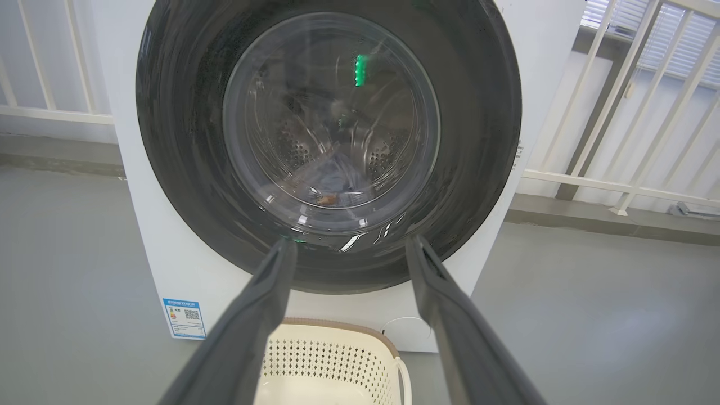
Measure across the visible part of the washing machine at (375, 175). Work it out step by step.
Real size ≈ 56.4 cm
Edge pixels: (126, 175), (520, 175)
Size in pixels = 520 - 126 = 394 px
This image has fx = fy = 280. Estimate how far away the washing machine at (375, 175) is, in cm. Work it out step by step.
Depth = focal length * real size / size in pixels = 280 * 56.4 / 394 = 40.1 cm
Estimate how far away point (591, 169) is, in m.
1.238
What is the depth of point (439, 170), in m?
0.375
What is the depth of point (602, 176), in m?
1.240
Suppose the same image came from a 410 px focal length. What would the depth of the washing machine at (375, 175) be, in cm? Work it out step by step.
Depth = focal length * real size / size in pixels = 410 * 56.4 / 394 = 58.7 cm
